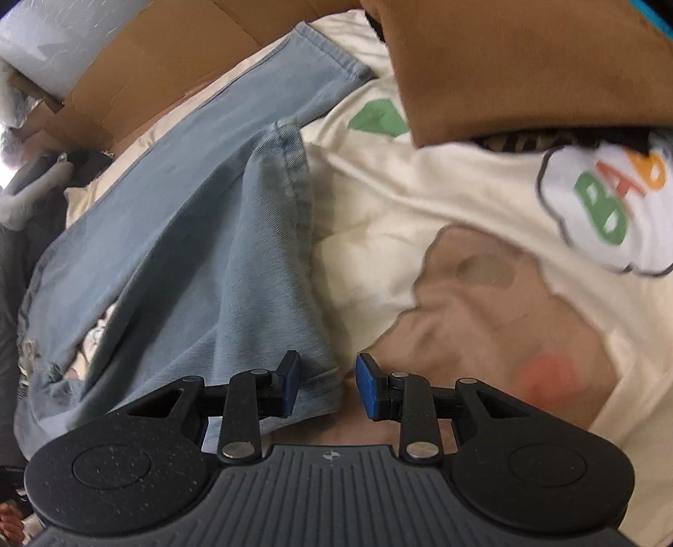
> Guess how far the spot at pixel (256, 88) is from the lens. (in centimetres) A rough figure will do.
The camera is 33 cm from the spot at pixel (256, 88).
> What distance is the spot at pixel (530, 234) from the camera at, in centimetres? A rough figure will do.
Its depth is about 14 cm.
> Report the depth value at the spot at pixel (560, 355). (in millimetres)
Roughly 137 mm.
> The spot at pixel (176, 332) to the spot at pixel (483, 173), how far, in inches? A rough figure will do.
Roughly 10 in in a straight line.
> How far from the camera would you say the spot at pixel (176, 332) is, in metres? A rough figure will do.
Its depth is about 0.22 m.
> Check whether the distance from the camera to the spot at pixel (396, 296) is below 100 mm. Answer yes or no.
no
